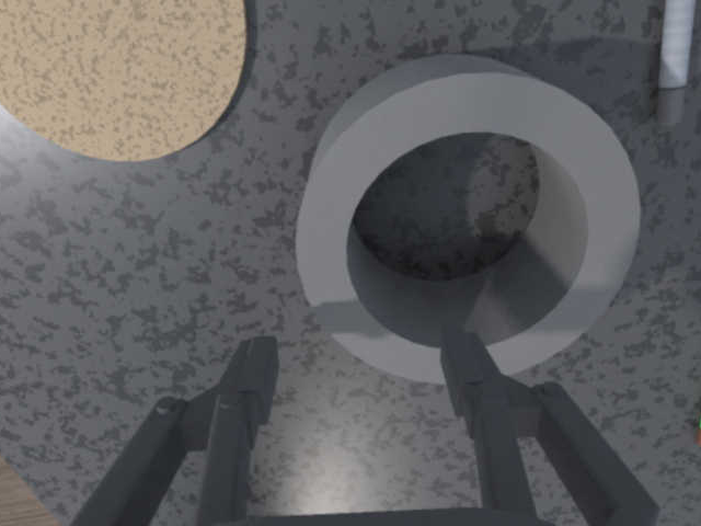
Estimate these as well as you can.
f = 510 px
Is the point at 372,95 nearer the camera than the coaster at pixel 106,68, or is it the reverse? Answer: The point at 372,95.
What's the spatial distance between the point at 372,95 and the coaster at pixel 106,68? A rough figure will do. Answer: 0.09 meters.
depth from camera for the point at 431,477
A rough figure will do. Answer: 0.28 meters.
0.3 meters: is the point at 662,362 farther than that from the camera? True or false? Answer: False.
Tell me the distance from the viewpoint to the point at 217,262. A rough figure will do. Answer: 0.22 meters.
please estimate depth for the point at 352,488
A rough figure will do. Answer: 0.28 meters.
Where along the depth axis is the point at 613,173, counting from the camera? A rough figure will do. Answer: 0.15 meters.
